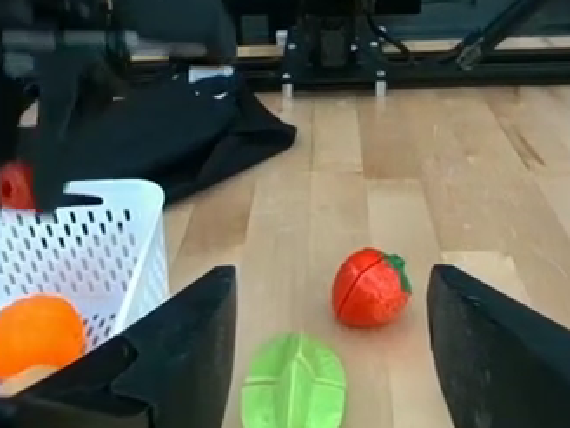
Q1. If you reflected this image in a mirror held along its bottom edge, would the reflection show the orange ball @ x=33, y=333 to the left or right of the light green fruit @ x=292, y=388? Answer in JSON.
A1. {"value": "left"}

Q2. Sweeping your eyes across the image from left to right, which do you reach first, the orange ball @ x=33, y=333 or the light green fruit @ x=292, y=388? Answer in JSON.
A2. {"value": "the orange ball"}

